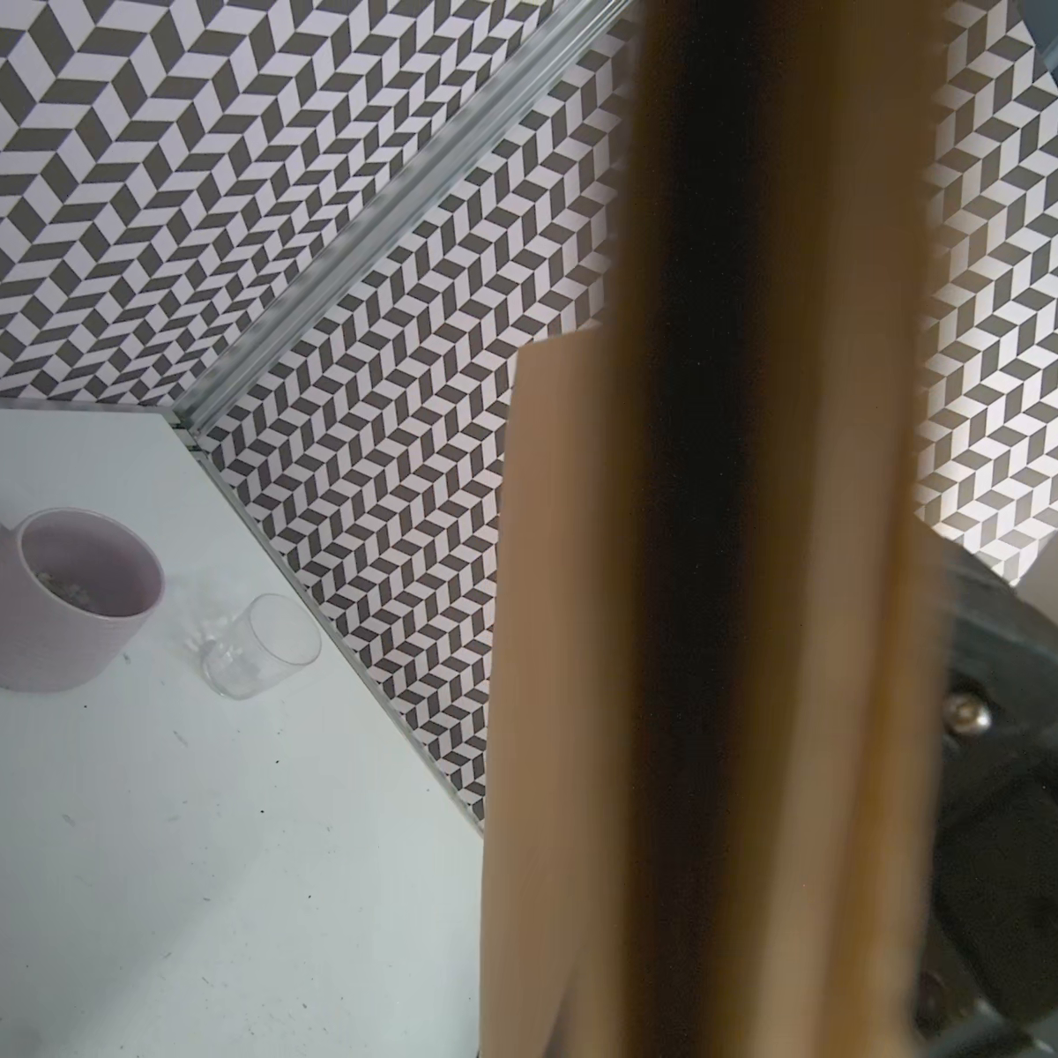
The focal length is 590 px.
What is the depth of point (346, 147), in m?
0.55
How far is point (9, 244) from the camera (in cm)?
42.3
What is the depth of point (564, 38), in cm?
58.0
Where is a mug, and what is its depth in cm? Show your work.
Position in the image: (44, 607)
Edge pixels: (18, 689), (28, 517)
Apparent span = √((28 - 18)² + (689 - 517)²) = 172 px
Physical span ≈ 11.3 cm
Distance = focal length · physical span / apparent span = 590 · 11.3 / 172 = 38.8 cm
